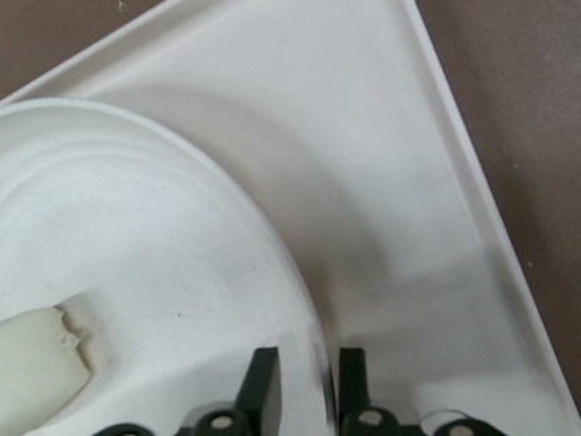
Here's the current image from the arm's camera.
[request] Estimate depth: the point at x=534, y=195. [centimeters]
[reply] 15.2 cm
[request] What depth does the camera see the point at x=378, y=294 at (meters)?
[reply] 0.173 m
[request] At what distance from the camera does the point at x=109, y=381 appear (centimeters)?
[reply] 22.0 cm
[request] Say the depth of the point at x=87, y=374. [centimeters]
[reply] 21.7 cm
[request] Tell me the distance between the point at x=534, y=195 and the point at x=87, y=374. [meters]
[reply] 0.176 m
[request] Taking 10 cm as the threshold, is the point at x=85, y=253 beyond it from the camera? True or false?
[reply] True
